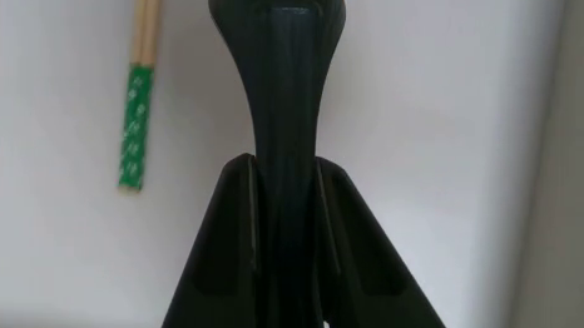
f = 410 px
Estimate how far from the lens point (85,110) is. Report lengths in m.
0.229 metres.

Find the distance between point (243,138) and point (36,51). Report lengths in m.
0.128 metres.

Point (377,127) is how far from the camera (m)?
0.248 metres.

